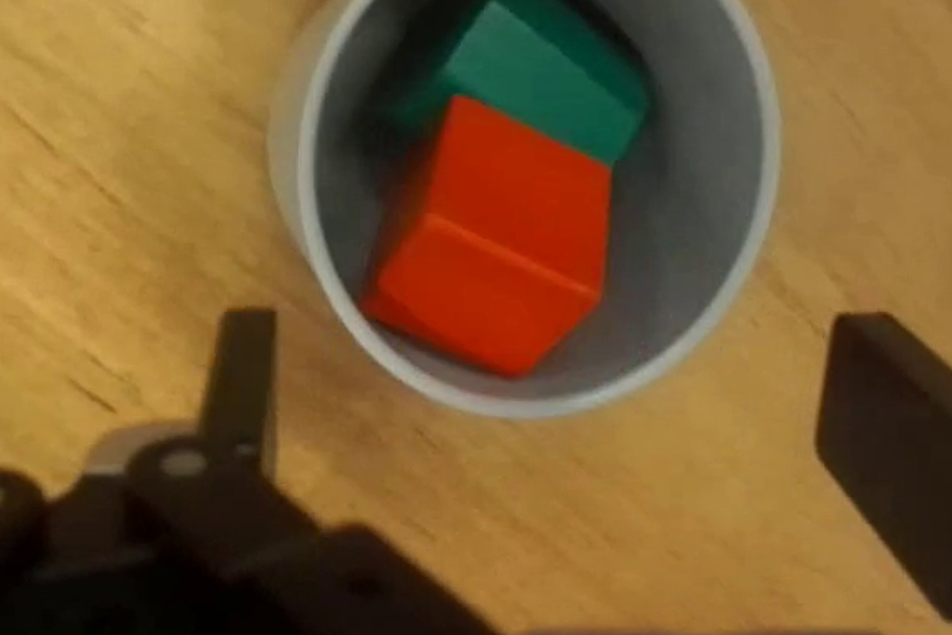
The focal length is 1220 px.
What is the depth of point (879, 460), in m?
0.15
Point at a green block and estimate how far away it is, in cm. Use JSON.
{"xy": [523, 58], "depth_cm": 21.7}
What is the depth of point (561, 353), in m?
0.22
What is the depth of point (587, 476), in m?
0.28
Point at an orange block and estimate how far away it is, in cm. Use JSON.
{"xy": [493, 241], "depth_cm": 19.7}
